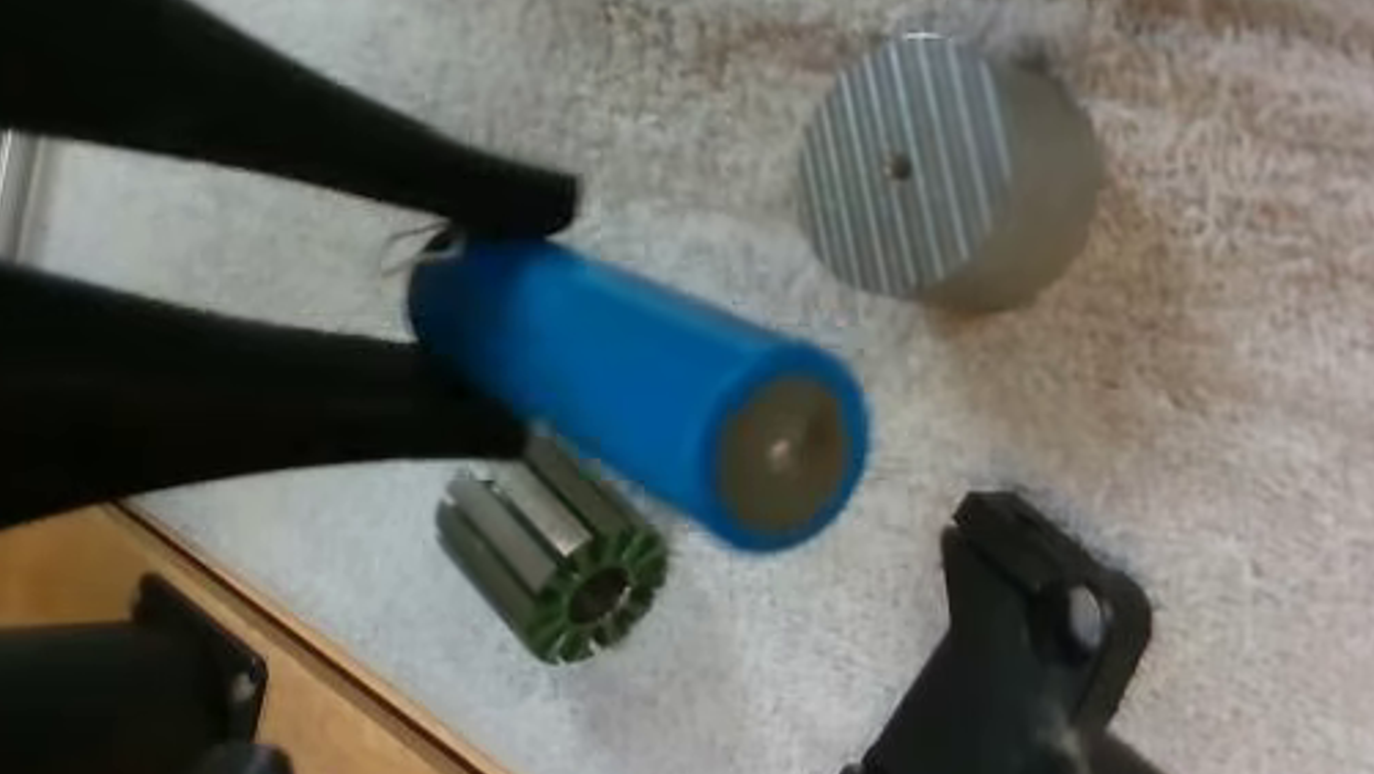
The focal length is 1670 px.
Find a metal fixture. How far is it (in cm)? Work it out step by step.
Pixel: (950, 163)
Edge pixels: (804, 143), (1094, 205)
Size in pixels = √((1094 - 804)² + (205 - 143)²) = 297 px
Physical size ≈ 5.6 cm
Distance = focal length × physical size / size in pixels = 1670 × 5.6 / 297 = 31.5 cm
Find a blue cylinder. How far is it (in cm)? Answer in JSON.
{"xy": [730, 418], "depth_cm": 13.9}
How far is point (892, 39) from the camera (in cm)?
31.8
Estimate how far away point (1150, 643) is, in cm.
30.1
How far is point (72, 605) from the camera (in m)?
0.612
